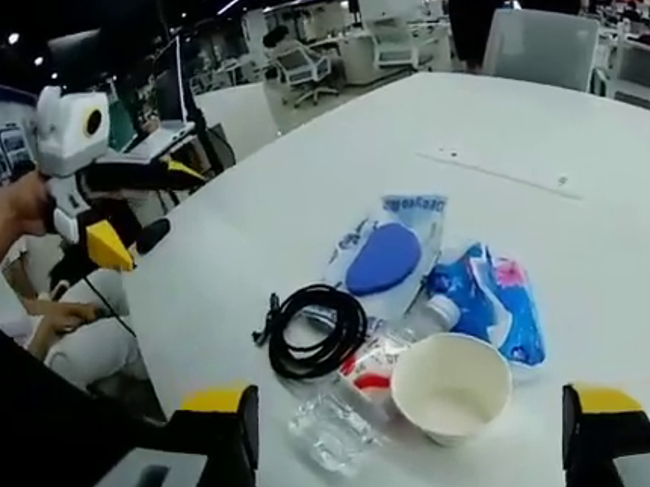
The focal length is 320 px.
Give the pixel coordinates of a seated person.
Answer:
(37, 316)

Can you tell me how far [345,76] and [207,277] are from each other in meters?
4.196

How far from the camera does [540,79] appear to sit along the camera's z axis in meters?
0.809

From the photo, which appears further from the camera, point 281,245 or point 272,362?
point 281,245

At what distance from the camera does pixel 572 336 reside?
226 mm

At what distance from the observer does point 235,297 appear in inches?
16.80

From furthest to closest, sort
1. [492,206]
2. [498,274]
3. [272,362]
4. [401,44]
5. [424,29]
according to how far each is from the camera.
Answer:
[424,29]
[401,44]
[492,206]
[272,362]
[498,274]

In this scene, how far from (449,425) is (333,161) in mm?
536

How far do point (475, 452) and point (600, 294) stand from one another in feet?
0.707

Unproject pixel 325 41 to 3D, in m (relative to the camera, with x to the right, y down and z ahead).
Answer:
(-0.150, -2.770, 3.805)

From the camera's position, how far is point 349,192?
0.528m

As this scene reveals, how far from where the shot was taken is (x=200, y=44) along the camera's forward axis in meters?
4.928

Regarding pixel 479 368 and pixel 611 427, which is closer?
pixel 611 427

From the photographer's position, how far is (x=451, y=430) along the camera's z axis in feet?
0.707

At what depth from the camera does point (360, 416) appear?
24.0 cm

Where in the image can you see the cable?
(312, 330)

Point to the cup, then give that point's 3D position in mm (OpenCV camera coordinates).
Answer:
(449, 389), at (99, 124, 232)

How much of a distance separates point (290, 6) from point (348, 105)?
5.688 m

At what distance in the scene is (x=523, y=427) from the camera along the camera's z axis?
0.191 meters

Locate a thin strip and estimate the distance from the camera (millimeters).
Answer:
(498, 170), 457 millimeters

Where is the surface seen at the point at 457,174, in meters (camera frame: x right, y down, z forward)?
(0.212, -0.114, 0.479)
